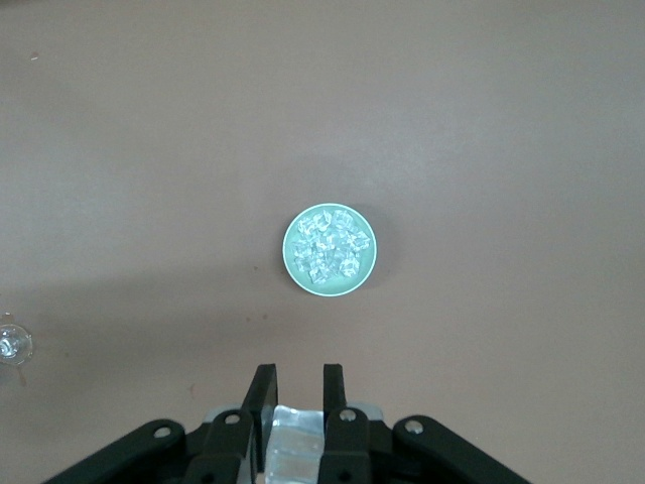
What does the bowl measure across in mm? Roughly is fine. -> 137 millimetres
